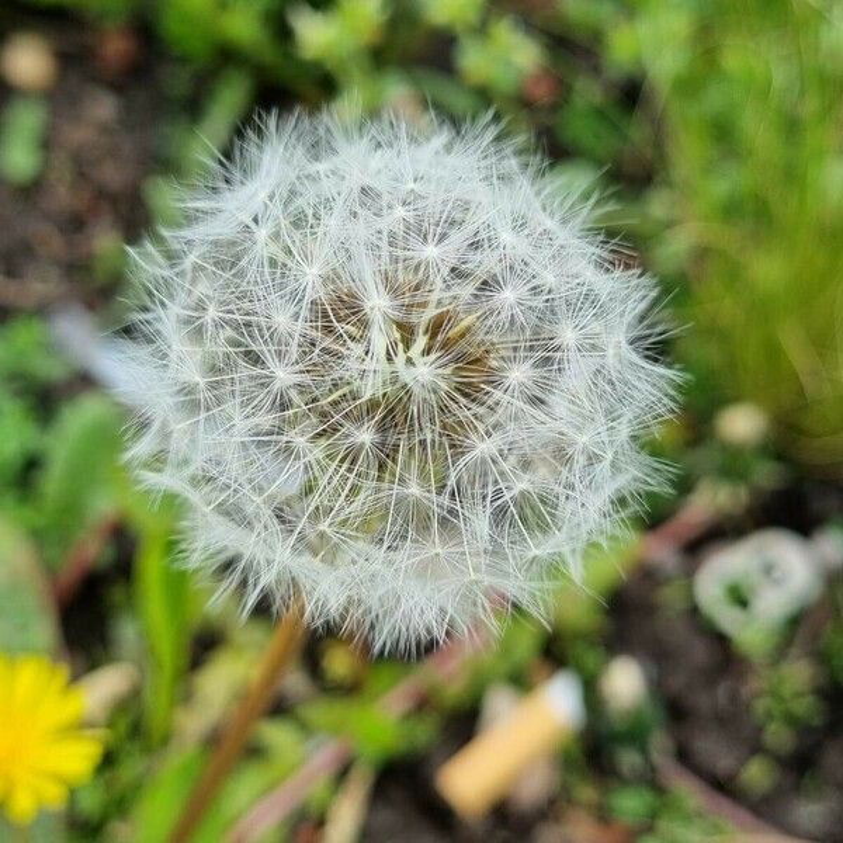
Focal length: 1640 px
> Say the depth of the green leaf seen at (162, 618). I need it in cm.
19.0 cm
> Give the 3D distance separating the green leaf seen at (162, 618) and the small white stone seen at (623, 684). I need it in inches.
2.7 in
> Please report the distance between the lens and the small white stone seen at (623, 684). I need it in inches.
8.9 in
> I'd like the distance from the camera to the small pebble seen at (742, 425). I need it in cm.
22.9 cm
